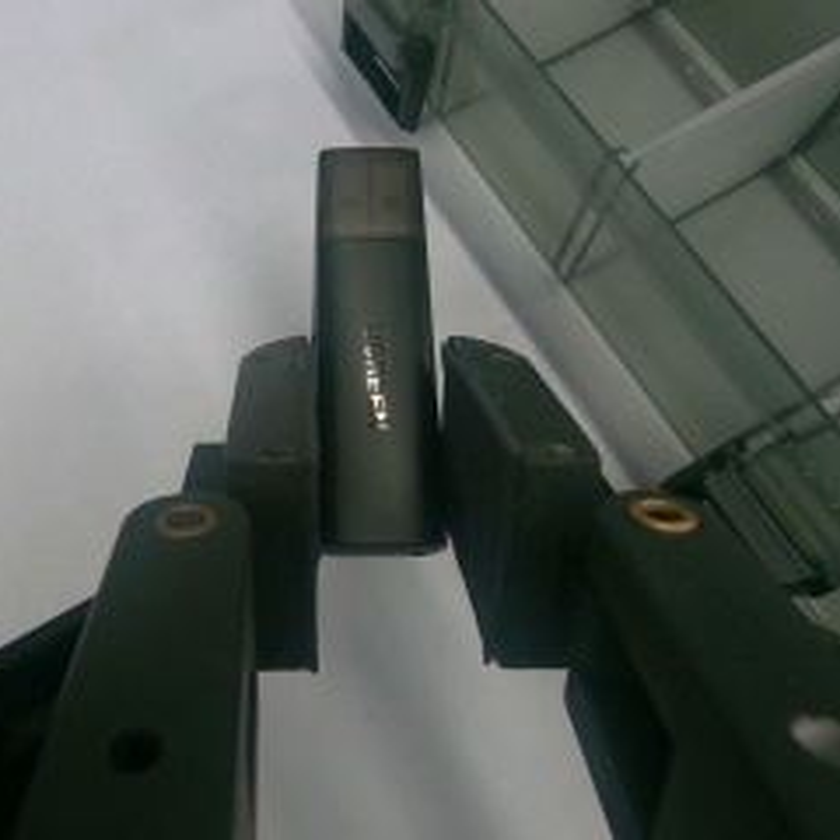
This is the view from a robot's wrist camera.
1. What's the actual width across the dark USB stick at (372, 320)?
I'd say 1.5 cm.
